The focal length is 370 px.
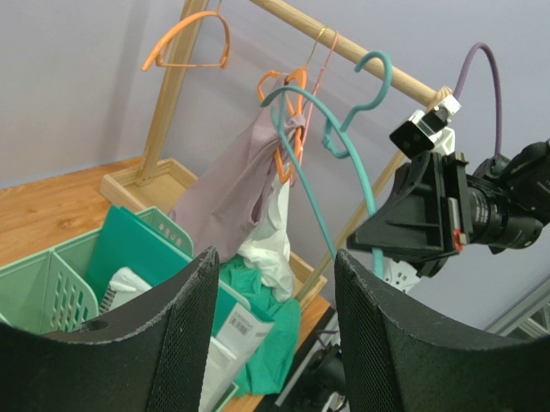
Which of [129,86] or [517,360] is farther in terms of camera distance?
[129,86]

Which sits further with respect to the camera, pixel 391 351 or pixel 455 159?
pixel 455 159

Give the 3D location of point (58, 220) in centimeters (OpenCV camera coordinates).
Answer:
(-47.0, 3.2, 80.6)

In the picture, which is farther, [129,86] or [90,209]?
[129,86]

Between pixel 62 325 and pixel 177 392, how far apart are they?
1.529ft

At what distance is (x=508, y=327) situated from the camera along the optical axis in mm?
793

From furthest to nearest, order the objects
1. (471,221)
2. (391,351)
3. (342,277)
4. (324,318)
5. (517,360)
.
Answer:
1. (324,318)
2. (471,221)
3. (342,277)
4. (391,351)
5. (517,360)

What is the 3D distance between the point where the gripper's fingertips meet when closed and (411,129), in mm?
299

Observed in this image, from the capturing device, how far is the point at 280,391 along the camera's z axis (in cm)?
71.1

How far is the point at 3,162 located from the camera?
78.5 centimetres

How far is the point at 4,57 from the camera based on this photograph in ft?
2.18

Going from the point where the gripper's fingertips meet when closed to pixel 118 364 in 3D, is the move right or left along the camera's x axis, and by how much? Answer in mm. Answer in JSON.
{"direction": "left", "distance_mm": 24}

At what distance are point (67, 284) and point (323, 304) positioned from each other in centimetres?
66.9

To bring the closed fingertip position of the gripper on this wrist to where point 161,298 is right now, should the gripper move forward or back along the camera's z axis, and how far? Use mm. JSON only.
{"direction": "back", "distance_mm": 55}

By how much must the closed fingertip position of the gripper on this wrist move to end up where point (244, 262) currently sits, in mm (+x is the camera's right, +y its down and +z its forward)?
(-65, 100, 636)

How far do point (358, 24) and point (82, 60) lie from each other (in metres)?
0.59

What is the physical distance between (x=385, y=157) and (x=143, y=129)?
683mm

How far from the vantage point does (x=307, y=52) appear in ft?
2.80

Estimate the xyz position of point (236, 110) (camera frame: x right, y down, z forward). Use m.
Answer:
(-0.103, -0.254, 0.995)

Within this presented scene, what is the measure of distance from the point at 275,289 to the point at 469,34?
0.63 meters

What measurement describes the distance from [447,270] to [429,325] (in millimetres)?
856

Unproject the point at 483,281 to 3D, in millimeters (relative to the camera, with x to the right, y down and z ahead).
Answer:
(460, 167, 810)

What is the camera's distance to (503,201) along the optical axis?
1.193ft

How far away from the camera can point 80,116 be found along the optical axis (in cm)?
87.2

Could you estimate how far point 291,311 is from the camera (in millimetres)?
792

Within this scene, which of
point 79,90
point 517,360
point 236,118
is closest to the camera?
point 517,360

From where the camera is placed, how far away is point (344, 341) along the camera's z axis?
0.386 ft
